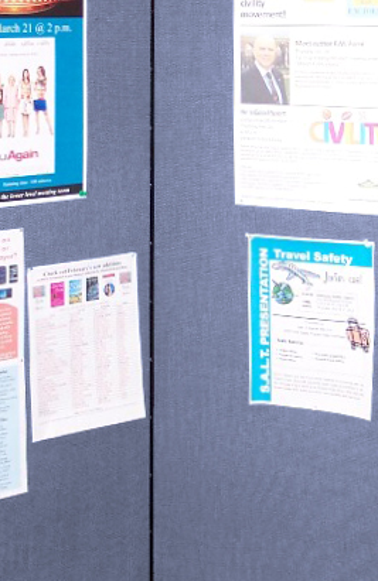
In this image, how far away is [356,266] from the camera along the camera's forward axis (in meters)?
1.87

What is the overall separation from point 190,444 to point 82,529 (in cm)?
22

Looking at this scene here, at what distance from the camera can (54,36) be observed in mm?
1844

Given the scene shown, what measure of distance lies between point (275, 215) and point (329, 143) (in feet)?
0.47

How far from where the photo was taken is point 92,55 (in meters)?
1.90

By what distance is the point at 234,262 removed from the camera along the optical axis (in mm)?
1966

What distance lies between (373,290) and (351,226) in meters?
0.10

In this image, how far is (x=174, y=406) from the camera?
2068 millimetres

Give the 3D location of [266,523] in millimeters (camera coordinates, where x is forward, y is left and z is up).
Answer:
(2025, -126, -378)

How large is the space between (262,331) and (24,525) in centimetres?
48

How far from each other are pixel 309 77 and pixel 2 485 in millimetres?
775

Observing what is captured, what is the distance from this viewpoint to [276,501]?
2010mm

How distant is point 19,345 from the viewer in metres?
1.88

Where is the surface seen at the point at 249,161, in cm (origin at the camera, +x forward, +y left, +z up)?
(192, -9, 20)

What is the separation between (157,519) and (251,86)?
75cm

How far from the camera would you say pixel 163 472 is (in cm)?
210

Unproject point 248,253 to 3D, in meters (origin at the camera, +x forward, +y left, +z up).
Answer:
(1.95, -0.09, 0.06)

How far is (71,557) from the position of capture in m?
2.02
